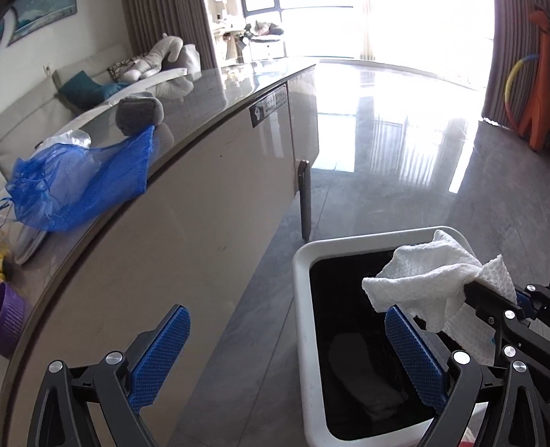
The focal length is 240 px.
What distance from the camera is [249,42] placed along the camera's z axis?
8.875ft

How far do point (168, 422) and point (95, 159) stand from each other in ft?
0.995

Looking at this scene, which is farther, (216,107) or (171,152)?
(216,107)

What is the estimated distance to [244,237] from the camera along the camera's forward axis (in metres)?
0.323

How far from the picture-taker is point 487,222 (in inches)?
22.18

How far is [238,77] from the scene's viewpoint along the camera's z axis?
37.5cm

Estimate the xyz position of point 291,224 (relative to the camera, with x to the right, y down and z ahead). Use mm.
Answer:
(45, 2, 678)

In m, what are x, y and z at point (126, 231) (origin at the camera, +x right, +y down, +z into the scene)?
(-0.103, 0.003, 0.145)

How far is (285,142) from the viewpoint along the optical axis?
0.385 m

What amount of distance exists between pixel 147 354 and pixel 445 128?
5.340 feet

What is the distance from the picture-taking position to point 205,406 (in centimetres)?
36.0

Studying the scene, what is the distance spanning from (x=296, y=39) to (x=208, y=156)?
392.9 cm

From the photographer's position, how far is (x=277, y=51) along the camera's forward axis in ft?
10.209

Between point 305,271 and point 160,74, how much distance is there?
6.191ft

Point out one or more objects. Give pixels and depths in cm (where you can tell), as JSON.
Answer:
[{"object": "bin", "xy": [304, 332], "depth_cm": 18.0}, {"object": "towel", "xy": [421, 278]}, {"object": "purple bowl", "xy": [2, 320]}, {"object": "long counter", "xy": [214, 109], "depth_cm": 23.0}, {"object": "orange giraffe toy", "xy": [543, 97]}, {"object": "dark post", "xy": [304, 199], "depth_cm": 53.0}]

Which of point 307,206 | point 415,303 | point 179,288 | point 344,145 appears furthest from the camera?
point 344,145

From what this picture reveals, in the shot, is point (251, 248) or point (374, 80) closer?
point (251, 248)

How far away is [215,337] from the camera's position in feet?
0.944
